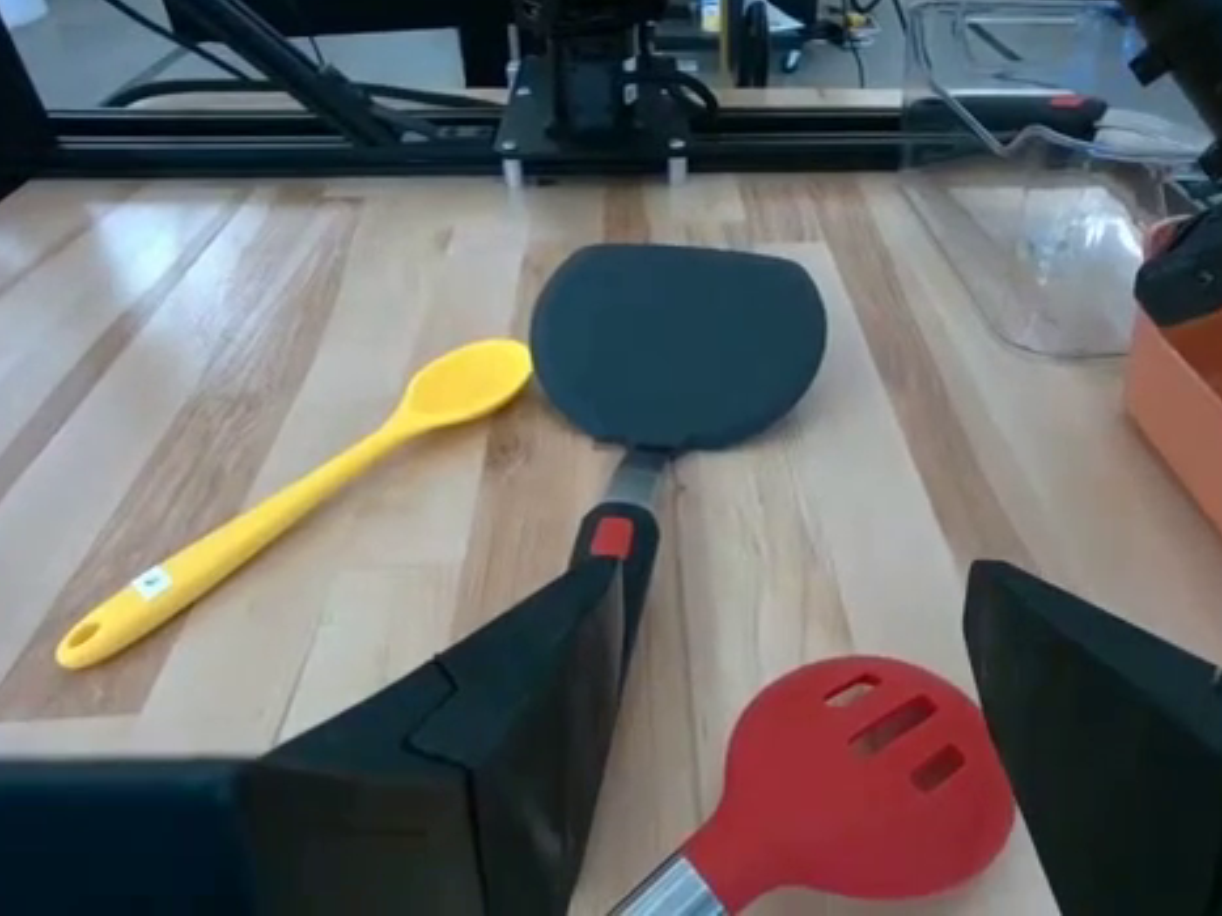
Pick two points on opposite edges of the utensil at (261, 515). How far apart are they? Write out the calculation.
Actual size ≈ 19.9 cm
Endpoints: (58, 647), (524, 346)
Size in the image = √((524 - 58)² + (647 - 346)²) = 555 px
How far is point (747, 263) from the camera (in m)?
0.39
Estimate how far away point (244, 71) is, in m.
0.66
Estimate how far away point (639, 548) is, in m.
0.27
